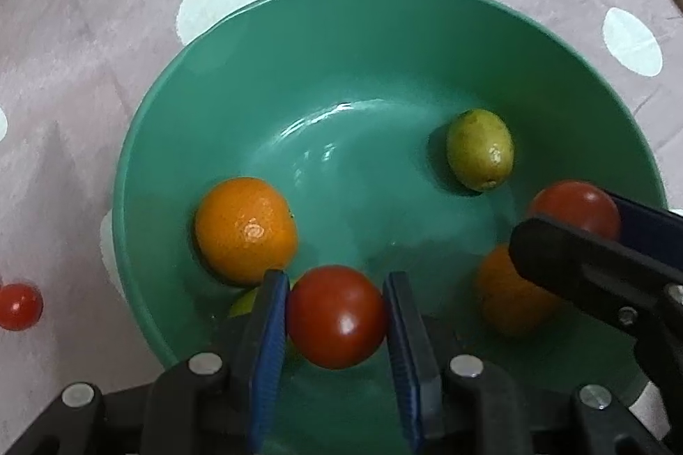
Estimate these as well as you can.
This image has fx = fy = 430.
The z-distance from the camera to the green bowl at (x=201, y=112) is 7 inches.
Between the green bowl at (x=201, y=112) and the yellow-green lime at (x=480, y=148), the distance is 5 inches.
